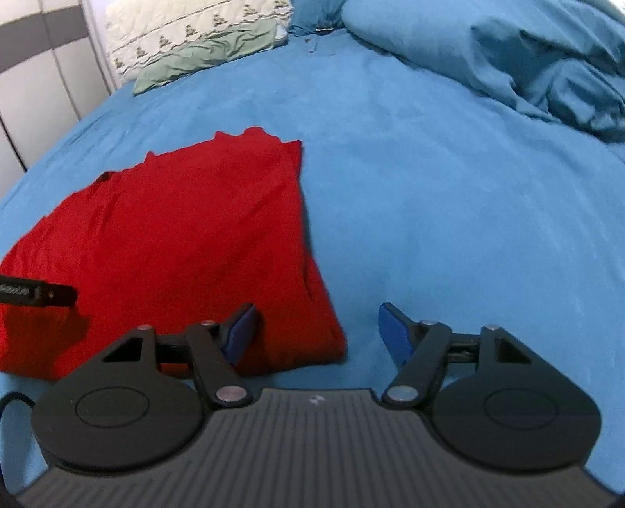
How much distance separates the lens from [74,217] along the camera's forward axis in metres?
0.260

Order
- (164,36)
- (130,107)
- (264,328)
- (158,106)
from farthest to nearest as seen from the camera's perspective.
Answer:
1. (164,36)
2. (130,107)
3. (158,106)
4. (264,328)

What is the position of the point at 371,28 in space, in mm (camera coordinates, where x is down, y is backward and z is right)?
(-495, -518, 125)

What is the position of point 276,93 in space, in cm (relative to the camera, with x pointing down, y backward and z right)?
(-24.4, -41.8, -6.4)

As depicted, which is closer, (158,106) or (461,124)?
(461,124)

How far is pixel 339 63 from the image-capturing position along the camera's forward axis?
20.02 inches

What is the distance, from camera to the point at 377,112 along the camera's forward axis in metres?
0.280

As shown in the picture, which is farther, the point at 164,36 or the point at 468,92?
the point at 164,36

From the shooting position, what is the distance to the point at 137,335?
0.255 ft

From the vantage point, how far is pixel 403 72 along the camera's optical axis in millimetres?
367

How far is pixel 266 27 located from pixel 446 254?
1.111m

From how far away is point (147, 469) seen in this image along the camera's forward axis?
3.3 cm

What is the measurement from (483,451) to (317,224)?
154mm

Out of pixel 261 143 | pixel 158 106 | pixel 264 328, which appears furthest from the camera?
pixel 158 106

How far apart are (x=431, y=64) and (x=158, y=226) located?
1.392 ft

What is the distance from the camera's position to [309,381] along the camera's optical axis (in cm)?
11.8

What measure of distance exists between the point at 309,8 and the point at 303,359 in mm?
1305

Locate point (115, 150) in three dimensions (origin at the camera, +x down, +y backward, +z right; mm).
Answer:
(-178, -425, -373)

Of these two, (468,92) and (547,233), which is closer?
(547,233)

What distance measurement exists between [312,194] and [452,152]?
11.7 cm

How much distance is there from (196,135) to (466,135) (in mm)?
328

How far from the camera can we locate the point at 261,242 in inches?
6.79

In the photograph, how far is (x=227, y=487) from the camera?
0.033m
